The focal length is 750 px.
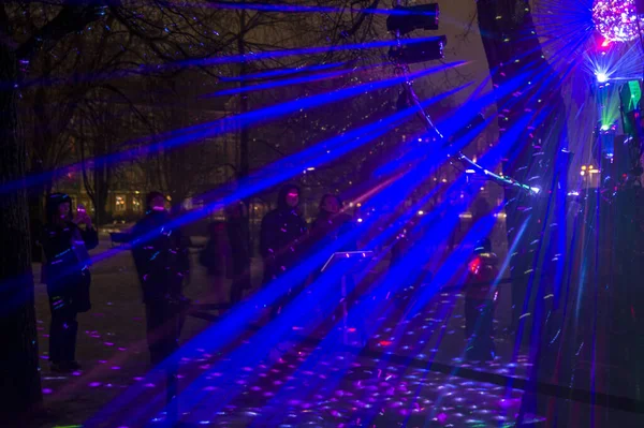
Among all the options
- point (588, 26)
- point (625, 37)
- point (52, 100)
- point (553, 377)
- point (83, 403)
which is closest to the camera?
point (83, 403)

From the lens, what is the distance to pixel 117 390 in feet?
23.0

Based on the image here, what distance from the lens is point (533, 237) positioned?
367 inches

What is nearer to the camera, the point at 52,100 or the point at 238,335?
the point at 238,335

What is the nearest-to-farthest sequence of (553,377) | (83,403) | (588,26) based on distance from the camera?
(83,403), (553,377), (588,26)

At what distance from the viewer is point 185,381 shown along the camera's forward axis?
24.9 ft

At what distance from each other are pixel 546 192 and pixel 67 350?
19.2ft

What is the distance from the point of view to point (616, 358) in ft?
29.8

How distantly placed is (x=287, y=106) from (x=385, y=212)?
5187mm

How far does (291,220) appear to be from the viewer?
1009cm

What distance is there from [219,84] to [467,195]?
714cm

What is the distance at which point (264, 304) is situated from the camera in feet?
36.0

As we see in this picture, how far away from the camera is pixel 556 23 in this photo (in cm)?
1677

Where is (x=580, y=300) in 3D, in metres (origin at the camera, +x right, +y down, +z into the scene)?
(3.92, 1.32, 11.36)

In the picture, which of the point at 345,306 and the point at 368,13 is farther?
the point at 368,13

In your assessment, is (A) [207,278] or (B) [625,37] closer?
(B) [625,37]

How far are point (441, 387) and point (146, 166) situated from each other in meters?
37.3

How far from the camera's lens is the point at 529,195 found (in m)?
9.20

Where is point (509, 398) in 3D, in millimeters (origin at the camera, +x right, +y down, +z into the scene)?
(1750, 1725, 6996)

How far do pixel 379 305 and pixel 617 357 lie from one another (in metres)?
4.09

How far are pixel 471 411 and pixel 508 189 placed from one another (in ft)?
15.0

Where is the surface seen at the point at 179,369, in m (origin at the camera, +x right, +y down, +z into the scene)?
(-1.54, 1.69, 8.12)

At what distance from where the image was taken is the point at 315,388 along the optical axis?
727 cm
